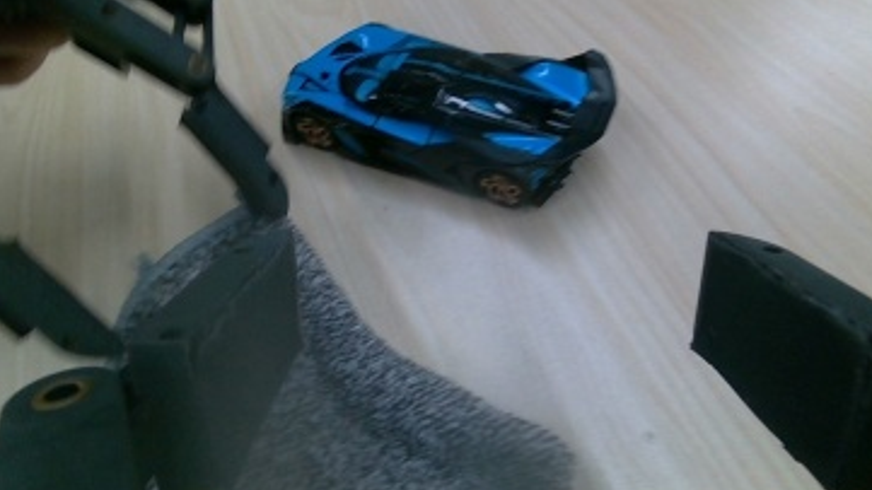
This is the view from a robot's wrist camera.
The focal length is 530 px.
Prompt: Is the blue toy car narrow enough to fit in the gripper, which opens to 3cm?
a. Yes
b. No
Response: b.

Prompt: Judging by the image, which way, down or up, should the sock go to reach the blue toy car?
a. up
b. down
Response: a.

